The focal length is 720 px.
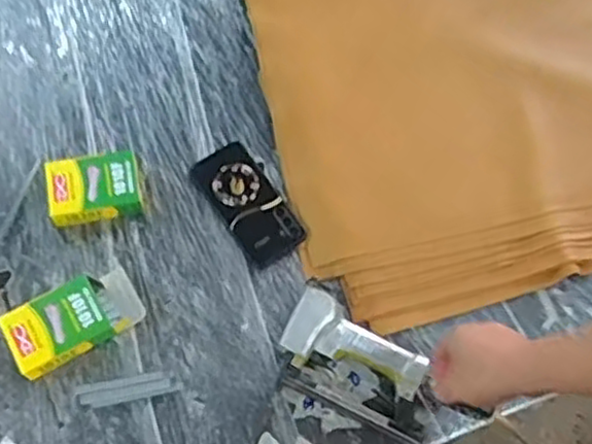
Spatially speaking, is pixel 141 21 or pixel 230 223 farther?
pixel 141 21

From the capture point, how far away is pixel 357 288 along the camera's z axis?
0.875 m

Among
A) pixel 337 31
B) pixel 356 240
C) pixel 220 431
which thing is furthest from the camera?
pixel 337 31

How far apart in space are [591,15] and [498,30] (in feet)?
0.481

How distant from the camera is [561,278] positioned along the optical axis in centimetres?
90.5

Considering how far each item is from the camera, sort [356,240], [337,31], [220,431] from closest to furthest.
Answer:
[220,431] < [356,240] < [337,31]

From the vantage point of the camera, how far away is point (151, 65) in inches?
39.17

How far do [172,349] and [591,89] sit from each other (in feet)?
2.224

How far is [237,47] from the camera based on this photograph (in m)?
1.012

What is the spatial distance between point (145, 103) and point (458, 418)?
1.865ft

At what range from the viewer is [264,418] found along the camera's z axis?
0.831m

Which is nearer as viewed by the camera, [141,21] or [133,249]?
[133,249]

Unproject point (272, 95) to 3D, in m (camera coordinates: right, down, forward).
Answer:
(-0.032, -0.173, 0.987)

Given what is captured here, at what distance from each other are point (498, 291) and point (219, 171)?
38.4 cm

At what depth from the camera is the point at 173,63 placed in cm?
100.0

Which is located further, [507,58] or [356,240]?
[507,58]

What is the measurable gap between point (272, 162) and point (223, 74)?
0.152 metres

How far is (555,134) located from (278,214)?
396 mm

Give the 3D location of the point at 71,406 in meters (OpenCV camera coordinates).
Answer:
(-0.256, 0.210, 0.817)

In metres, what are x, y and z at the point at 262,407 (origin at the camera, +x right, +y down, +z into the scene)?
(-0.040, 0.216, 0.837)

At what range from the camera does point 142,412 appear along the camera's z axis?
81.9 cm

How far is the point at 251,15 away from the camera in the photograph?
1.025 metres

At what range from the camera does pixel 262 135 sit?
3.162 feet
